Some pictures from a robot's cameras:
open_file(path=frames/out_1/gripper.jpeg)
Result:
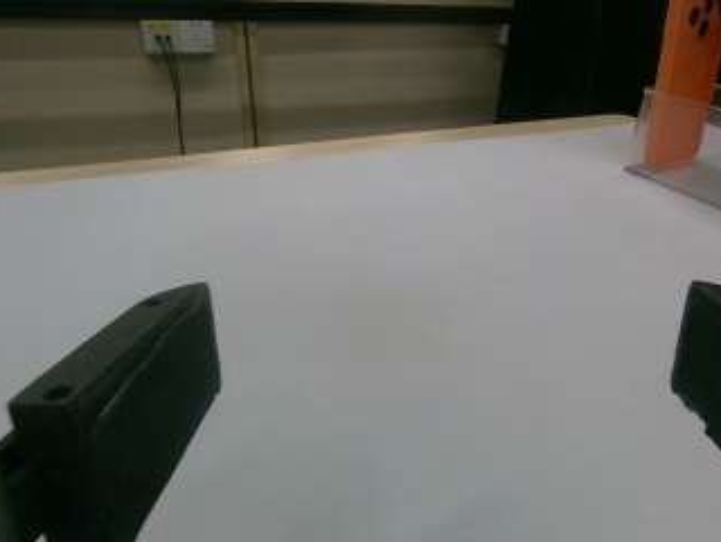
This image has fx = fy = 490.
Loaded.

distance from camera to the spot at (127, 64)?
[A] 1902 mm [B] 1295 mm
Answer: B
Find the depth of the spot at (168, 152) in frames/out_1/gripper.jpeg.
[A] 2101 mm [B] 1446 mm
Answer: B
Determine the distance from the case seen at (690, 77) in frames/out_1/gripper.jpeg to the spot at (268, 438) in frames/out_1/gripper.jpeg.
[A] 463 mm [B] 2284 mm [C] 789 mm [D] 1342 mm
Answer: A
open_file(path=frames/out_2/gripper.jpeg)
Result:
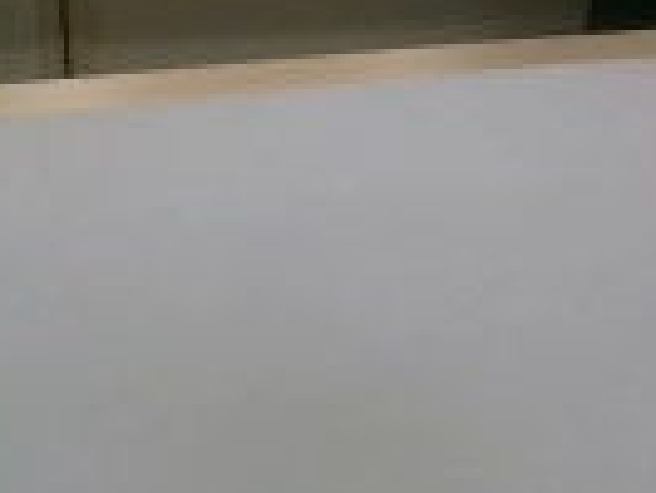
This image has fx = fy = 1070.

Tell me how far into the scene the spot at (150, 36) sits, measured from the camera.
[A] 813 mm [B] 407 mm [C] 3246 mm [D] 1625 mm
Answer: D
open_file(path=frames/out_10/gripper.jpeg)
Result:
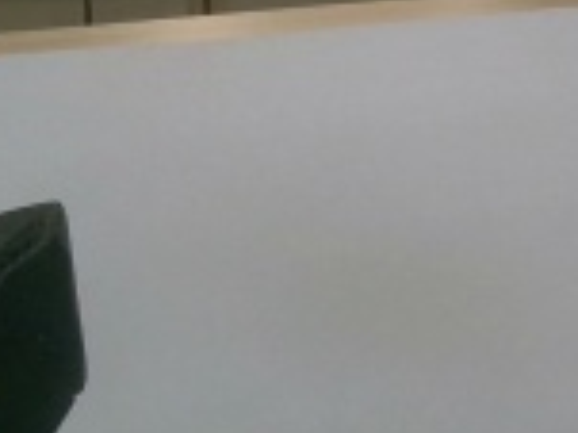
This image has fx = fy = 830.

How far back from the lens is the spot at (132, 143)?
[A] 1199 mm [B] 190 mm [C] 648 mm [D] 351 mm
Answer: D
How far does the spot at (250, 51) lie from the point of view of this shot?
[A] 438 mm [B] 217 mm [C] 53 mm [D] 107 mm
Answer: A
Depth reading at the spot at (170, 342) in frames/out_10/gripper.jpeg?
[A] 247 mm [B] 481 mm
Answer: A
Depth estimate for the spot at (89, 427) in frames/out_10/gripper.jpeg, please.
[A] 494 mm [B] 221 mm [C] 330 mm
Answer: B
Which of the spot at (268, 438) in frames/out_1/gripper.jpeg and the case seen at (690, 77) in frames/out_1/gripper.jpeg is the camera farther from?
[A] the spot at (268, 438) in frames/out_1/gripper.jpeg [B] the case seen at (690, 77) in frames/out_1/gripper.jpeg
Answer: B
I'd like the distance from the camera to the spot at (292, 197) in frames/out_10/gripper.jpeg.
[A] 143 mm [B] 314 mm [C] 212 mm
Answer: B
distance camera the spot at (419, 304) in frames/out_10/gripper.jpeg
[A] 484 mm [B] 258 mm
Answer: B
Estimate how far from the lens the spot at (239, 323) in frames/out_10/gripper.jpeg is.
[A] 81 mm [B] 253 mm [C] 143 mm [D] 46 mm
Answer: B
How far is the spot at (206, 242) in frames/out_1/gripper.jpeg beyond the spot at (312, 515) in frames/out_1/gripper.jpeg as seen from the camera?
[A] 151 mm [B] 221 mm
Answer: A
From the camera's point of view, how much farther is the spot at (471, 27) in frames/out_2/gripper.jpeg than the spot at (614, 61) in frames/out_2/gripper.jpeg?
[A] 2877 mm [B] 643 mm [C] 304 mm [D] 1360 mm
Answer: D
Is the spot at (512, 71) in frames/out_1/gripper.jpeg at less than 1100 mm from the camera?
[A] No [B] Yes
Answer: A
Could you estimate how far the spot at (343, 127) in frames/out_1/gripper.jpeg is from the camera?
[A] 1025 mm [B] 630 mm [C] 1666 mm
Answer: C
